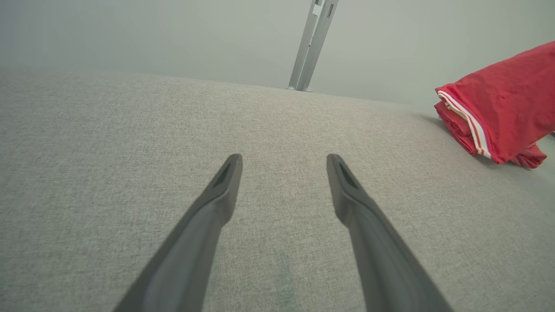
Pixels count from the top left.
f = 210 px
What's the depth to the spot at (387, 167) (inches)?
9.8
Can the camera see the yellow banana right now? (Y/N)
N
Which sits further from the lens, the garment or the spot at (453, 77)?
spot at (453, 77)
